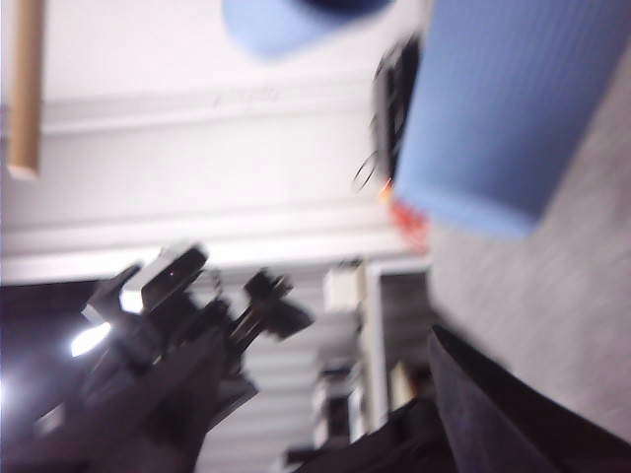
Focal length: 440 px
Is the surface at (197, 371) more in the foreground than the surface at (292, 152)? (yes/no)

yes

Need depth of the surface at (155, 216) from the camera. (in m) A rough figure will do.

around 2.2 metres

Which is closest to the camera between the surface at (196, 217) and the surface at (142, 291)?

the surface at (142, 291)

